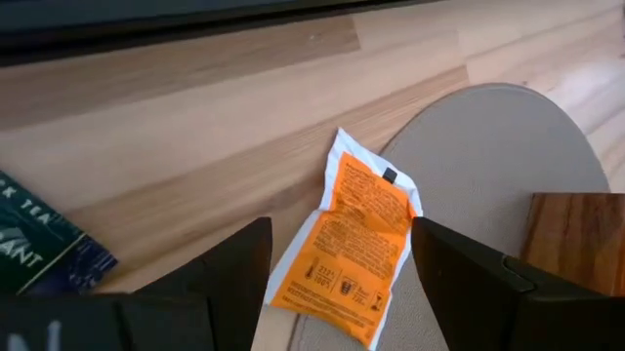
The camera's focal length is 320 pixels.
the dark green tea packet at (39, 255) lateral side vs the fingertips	left
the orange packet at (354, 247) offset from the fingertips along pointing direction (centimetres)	1.5
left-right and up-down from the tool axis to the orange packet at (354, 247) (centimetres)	0.6 to the right / 1.5 down
